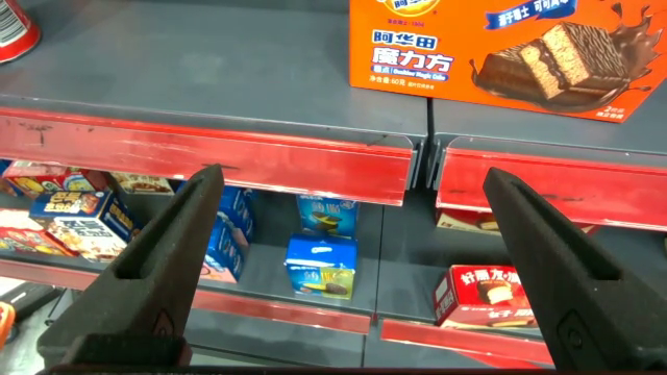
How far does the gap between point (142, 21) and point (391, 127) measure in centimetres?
25.4

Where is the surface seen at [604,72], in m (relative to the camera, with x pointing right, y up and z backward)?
(0.157, 0.066, -0.194)

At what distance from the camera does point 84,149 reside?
0.831ft

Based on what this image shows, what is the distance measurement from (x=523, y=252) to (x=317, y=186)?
6.52 inches

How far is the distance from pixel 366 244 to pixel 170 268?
1.787 feet

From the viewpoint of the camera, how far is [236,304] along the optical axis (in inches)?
22.72

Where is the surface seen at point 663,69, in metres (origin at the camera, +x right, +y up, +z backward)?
(0.182, 0.065, -0.185)

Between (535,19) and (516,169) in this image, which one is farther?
(516,169)

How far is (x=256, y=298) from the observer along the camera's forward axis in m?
0.566

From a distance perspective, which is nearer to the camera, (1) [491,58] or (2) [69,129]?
(1) [491,58]

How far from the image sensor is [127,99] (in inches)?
9.63

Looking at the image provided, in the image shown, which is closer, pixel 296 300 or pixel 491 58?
pixel 491 58

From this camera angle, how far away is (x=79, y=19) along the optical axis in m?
0.313

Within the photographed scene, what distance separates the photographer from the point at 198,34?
291 millimetres

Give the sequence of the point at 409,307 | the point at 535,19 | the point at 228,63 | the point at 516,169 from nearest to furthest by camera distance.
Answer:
the point at 535,19 < the point at 516,169 < the point at 228,63 < the point at 409,307

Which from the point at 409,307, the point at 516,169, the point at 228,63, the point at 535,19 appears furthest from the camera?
the point at 409,307

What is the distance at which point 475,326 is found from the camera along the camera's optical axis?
0.516 m

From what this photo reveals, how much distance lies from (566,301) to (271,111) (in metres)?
0.198

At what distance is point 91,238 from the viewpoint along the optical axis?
54.0cm

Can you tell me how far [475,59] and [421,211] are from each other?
458 millimetres

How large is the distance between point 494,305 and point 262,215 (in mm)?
410

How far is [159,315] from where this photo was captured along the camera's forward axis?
0.077 metres

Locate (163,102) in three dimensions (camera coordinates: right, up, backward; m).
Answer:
(-0.120, 0.060, -0.242)
